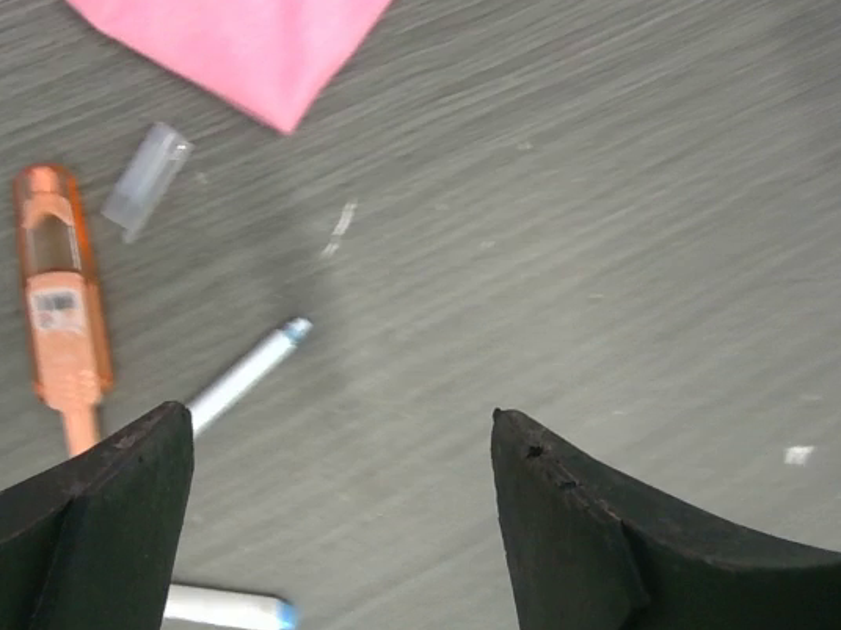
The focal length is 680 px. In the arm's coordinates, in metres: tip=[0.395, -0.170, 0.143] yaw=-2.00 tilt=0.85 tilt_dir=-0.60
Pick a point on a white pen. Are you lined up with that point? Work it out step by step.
White pen: pixel (243, 376)
Where the gripper would land if lowered vertically: (286, 365)
Gap right in the image ≈ -0.017 m
Gap up in the image ≈ -0.003 m
Image right, in the arm's axes = (cos(yaw), sin(yaw)) = (cos(-2.00), sin(-2.00)) = (-0.416, -0.909)
Image up, in the arm's axes = (-sin(yaw), cos(yaw)) = (0.909, -0.416)
Move = gap right × image right + gap up × image up = -0.017 × (-0.416, -0.909) + (-0.003) × (0.909, -0.416) = (0.004, 0.017) m
Goal = tip + move = (0.395, -0.170) + (0.004, 0.017) = (0.399, -0.153) m
Distance to move = √(0.004² + 0.017²) = 0.017 m
Lined up (within 0.02 m)? 0.017 < 0.02, so yes
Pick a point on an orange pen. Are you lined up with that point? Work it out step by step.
Orange pen: pixel (60, 290)
Where the gripper would land if lowered vertically: (286, 365)
Gap right in the image ≈ -0.080 m
Gap up in the image ≈ 0.029 m
Image right, in the arm's axes = (cos(yaw), sin(yaw)) = (cos(-2.00), sin(-2.00)) = (-0.416, -0.909)
Image up, in the arm's axes = (-sin(yaw), cos(yaw)) = (0.909, -0.416)
Move = gap right × image right + gap up × image up = -0.080 × (-0.416, -0.909) + 0.029 × (0.909, -0.416) = (0.060, 0.061) m
Goal = tip + move = (0.395, -0.170) + (0.060, 0.061) = (0.455, -0.109) m
Distance to move = √(0.060² + 0.061²) = 0.086 m
Lined up (within 0.02 m)? 0.086 ≥ 0.02, so no
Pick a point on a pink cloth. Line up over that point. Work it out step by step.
Pink cloth: pixel (236, 16)
Where the gripper would land if lowered vertically: (286, 365)
Gap right in the image ≈ -0.019 m
Gap up in the image ≈ 0.126 m
Image right, in the arm's axes = (cos(yaw), sin(yaw)) = (cos(-2.00), sin(-2.00)) = (-0.416, -0.909)
Image up, in the arm's axes = (-sin(yaw), cos(yaw)) = (0.909, -0.416)
Move = gap right × image right + gap up × image up = -0.019 × (-0.416, -0.909) + 0.126 × (0.909, -0.416) = (0.122, -0.035) m
Goal = tip + move = (0.395, -0.170) + (0.122, -0.035) = (0.517, -0.205) m
Distance to move = √(0.122² + (-0.035)²) = 0.127 m
Lined up before the move (within 0.02 m)? 0.127 ≥ 0.02, so no
